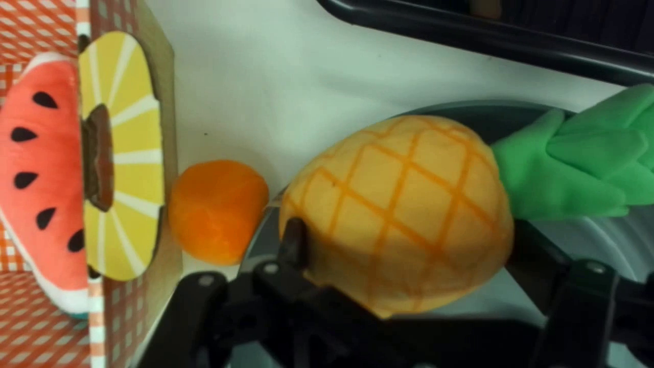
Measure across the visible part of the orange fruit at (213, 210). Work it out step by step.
True span ≈ 5.3 cm
Edges: (195, 258), (233, 161)
Apparent span = √((233 − 195)² + (258 − 161)²) = 104 px
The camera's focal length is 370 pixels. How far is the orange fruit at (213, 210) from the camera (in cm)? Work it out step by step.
Depth = focal length × true span / apparent span = 370 × 5.3 / 104 = 18.9 cm
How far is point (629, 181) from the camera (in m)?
0.13
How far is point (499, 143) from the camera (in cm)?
15.8
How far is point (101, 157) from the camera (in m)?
0.13
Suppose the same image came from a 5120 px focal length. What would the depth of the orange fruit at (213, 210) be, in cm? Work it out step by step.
Depth = focal length × true span / apparent span = 5120 × 5.3 / 104 = 260.9 cm
